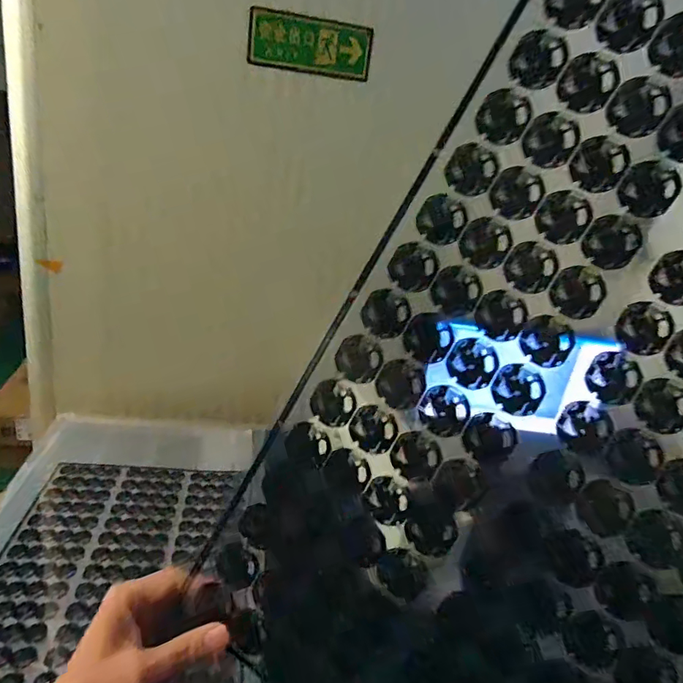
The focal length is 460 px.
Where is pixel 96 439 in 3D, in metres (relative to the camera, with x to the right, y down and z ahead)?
(-0.607, 0.240, 1.101)

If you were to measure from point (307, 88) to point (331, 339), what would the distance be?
97.1 cm

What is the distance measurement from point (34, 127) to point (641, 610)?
1.230m

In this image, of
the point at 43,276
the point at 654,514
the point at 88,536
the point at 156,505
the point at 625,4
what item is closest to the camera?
the point at 625,4

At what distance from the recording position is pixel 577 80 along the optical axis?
0.842 feet

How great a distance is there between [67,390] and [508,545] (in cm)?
117.2

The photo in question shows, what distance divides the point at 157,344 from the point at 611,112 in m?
1.150

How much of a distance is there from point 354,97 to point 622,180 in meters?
0.976

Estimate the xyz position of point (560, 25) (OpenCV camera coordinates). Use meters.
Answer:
(0.120, -0.176, 0.251)

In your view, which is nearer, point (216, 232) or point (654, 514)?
point (654, 514)

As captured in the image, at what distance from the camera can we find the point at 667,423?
28.3 centimetres

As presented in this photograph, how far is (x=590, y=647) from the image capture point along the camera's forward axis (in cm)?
28.7

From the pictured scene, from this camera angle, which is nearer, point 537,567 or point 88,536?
point 537,567

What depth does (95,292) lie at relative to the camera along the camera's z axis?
3.626 feet

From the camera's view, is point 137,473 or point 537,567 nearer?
point 537,567

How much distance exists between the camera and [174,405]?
4.068ft

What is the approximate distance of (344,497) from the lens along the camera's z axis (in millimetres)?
308

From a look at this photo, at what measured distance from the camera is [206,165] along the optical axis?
1106 mm

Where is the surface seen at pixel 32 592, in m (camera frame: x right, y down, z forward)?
(-0.487, 0.391, 0.711)

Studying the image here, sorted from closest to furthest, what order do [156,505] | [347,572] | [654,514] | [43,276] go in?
[654,514], [347,572], [156,505], [43,276]

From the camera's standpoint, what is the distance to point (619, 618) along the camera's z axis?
286mm

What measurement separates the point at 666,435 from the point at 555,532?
3.29 inches

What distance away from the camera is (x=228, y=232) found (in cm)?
118.1
